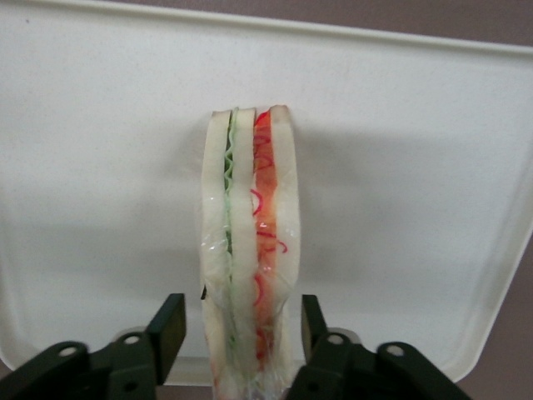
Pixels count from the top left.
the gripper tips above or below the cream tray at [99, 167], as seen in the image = below
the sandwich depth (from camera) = 14.0 cm
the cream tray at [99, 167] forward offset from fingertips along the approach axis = 5.3 cm
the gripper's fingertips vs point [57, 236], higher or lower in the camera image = lower
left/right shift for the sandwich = 0.4 cm to the right
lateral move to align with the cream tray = 9.5 cm to the left
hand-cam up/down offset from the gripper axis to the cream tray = 6.8 cm up
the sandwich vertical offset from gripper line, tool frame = 3.6 cm up
